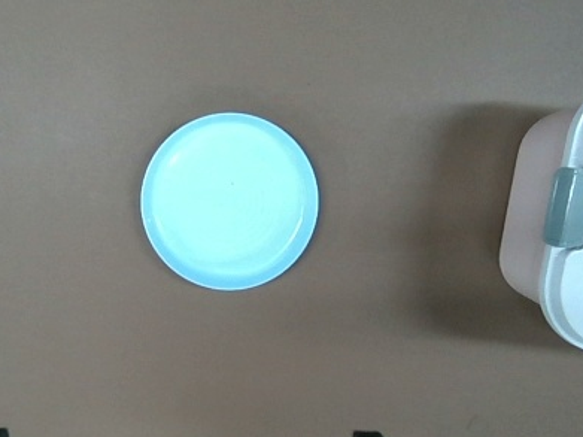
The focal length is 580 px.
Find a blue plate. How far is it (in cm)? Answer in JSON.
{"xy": [230, 187], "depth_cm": 61.4}
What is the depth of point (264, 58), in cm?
60.4
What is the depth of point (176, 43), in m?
0.602
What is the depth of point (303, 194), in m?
0.611
